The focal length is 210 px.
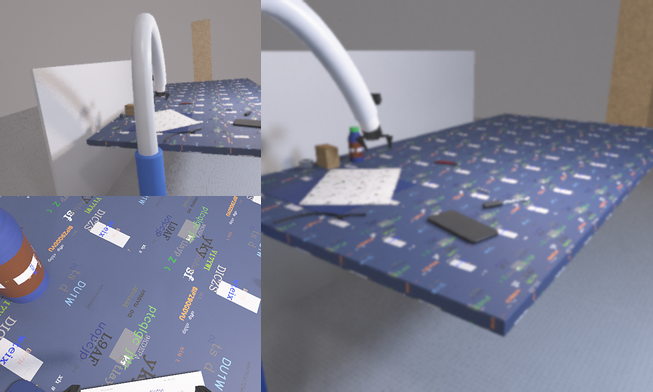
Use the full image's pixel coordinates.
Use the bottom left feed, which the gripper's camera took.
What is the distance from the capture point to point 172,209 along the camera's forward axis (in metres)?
0.263

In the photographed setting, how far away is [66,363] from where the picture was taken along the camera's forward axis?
0.185 meters

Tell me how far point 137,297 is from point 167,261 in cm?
5.6

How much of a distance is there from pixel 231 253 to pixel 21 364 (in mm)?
241

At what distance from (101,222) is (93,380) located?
0.171m

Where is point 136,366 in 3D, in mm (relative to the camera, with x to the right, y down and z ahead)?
(5, 63, 187)

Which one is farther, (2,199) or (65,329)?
(2,199)

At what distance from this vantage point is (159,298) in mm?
214

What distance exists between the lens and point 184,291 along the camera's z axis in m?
0.218

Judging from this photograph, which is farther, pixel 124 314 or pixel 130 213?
pixel 130 213

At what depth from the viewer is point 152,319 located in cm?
20.5

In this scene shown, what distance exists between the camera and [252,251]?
24.4 cm

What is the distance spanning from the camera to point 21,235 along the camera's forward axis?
153mm

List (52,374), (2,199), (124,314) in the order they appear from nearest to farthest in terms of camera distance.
(52,374) → (124,314) → (2,199)

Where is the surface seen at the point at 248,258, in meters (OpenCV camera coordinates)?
(0.135, -0.042, 0.240)

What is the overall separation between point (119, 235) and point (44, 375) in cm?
16.0

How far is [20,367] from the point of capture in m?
0.182

